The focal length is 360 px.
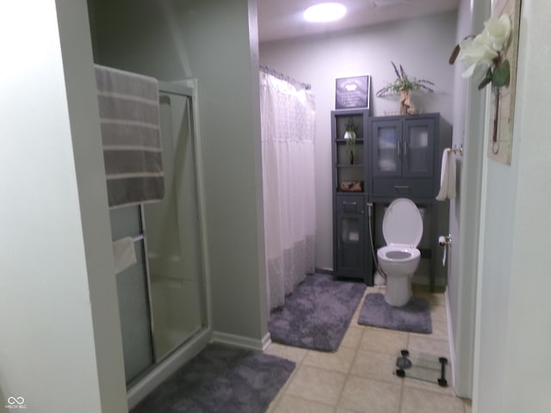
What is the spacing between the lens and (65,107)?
48.2 inches

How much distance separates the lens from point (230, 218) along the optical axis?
251 centimetres

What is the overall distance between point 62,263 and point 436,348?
7.79 feet

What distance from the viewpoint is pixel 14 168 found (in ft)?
4.54

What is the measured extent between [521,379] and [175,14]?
105 inches

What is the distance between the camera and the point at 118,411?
4.80 ft

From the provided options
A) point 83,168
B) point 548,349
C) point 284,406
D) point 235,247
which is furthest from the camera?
point 235,247

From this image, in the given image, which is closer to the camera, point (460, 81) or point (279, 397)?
point (279, 397)

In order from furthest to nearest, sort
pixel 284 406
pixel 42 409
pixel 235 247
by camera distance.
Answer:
pixel 235 247, pixel 284 406, pixel 42 409

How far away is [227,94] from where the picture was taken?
2.38 meters

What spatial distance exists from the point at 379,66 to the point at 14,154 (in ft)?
10.4

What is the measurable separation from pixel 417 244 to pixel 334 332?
1270 mm

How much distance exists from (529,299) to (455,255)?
70.0 inches

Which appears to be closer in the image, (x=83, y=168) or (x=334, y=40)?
(x=83, y=168)

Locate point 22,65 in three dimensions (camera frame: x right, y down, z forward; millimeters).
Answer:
(-903, -503, 1274)

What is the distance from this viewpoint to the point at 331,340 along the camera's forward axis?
2604 mm

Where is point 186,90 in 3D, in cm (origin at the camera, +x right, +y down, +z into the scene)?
(-60, -77, 238)

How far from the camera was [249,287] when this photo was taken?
99.2 inches

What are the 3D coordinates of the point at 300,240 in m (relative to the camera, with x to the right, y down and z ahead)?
(0.26, 0.34, 3.61)

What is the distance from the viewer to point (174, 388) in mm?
2139

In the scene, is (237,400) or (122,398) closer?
(122,398)

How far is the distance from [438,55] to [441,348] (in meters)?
2.53

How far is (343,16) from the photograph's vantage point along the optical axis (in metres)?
3.17
